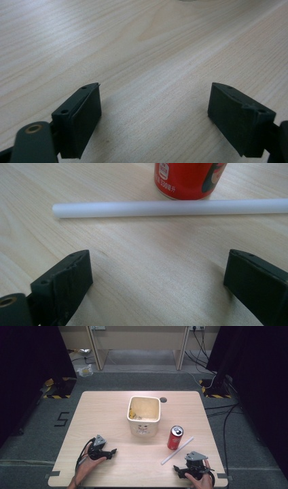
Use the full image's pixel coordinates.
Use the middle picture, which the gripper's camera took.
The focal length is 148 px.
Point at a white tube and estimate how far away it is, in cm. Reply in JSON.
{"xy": [170, 208], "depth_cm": 12.2}
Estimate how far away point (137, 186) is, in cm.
14.3
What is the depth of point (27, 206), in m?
0.132
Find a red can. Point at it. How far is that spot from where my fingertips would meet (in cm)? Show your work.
Where the fingertips would meet: at (155, 253), depth ≈ 11.2 cm
Red can: at (188, 180), depth ≈ 11.3 cm
Ahead = object depth − fingertip depth = 11.3 − 11.2 = 0.1 cm
Right of the fingertips ≈ 2.6 cm
Down from the fingertips ≈ -5.6 cm
Distance = √(ahead² + right² + down²) = √(0.1² + 2.6² + (-5.6)²) = 6.2 cm
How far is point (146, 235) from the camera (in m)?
0.117
